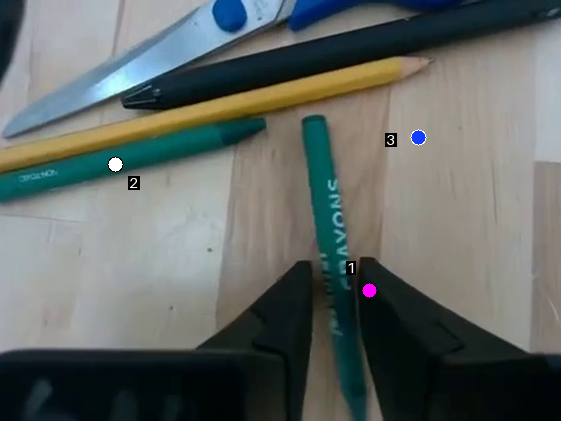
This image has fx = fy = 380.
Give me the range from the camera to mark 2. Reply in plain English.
It's roughly 9.6 cm from the lens.
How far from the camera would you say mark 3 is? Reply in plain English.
Mark 3 sits about 9.7 cm away.
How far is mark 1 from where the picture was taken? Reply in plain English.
That's 8.6 cm.
